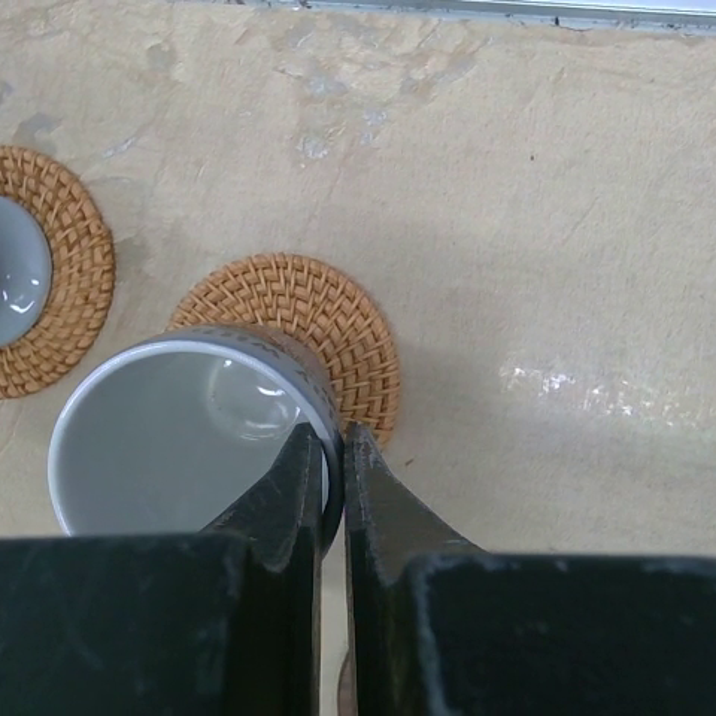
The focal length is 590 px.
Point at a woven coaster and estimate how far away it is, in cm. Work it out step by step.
Location: (293, 294)
Endpoints: (211, 274), (398, 380)
Size in pixels = √((398 - 211)² + (380 - 274)²) = 215 px
Physical size ≈ 8.5 cm
Depth = focal length × physical size / size in pixels = 590 × 8.5 / 215 = 23.3 cm
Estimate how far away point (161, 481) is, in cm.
16.3
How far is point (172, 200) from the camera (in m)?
0.24
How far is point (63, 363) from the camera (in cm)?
24.6
